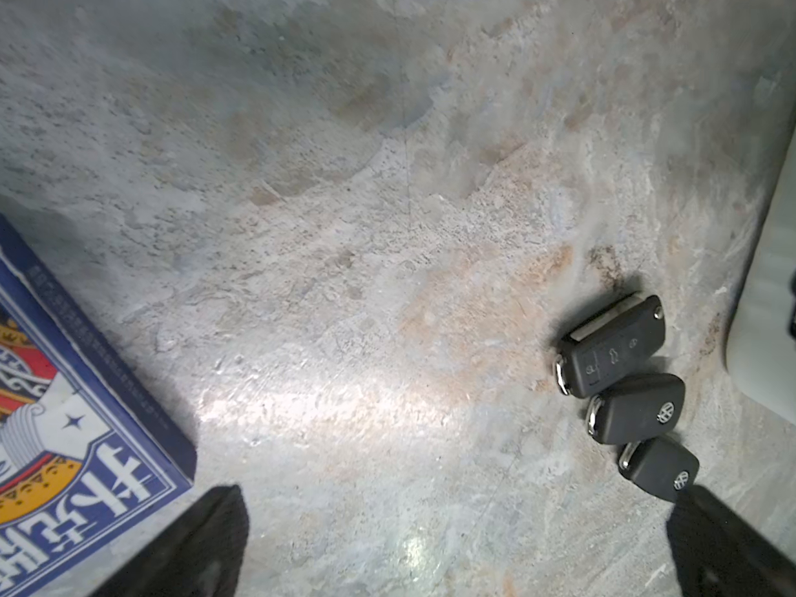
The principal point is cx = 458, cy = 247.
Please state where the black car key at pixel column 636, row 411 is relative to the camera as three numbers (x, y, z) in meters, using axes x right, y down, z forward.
(0.097, 0.077, 0.233)
